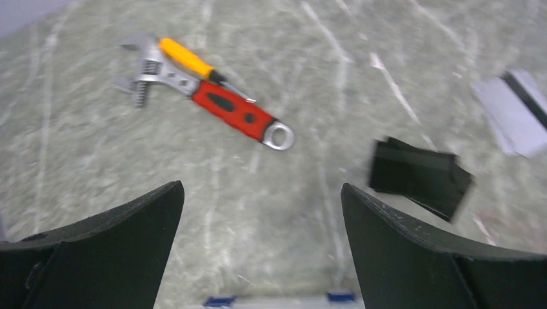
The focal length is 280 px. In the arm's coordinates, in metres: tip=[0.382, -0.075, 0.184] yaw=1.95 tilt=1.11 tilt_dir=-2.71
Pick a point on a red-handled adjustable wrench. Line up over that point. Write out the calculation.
Red-handled adjustable wrench: pixel (226, 105)
Where the gripper would land: (283, 203)
Error right in the picture: about -0.065 m
Error up in the picture: about 0.112 m
Picture right, in the arm's axes = (cos(yaw), sin(yaw)) = (cos(1.95), sin(1.95)) = (-0.370, 0.929)
Picture up, in the arm's axes = (-sin(yaw), cos(yaw)) = (-0.929, -0.370)
Move = error right * picture right + error up * picture up = -0.065 * (-0.370, 0.929) + 0.112 * (-0.929, -0.370) = (-0.080, -0.102) m
Goal = tip + move = (0.382, -0.075) + (-0.080, -0.102) = (0.302, -0.177) m
Length of the move = sqrt((-0.080)^2 + (-0.102)^2) = 0.130 m
Lined up to begin with (within 0.02 m)? 0.130 >= 0.02, so no
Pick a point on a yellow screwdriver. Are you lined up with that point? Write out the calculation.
Yellow screwdriver: pixel (175, 51)
Where the gripper would land: (283, 203)
Error right in the picture: about -0.133 m
Error up in the picture: about 0.185 m
Picture right, in the arm's axes = (cos(yaw), sin(yaw)) = (cos(1.95), sin(1.95)) = (-0.370, 0.929)
Picture up, in the arm's axes = (-sin(yaw), cos(yaw)) = (-0.929, -0.370)
Move = error right * picture right + error up * picture up = -0.133 * (-0.370, 0.929) + 0.185 * (-0.929, -0.370) = (-0.123, -0.192) m
Goal = tip + move = (0.382, -0.075) + (-0.123, -0.192) = (0.259, -0.267) m
Length of the move = sqrt((-0.123)^2 + (-0.192)^2) = 0.228 m
Lined up (within 0.02 m)? 0.228 >= 0.02, so no
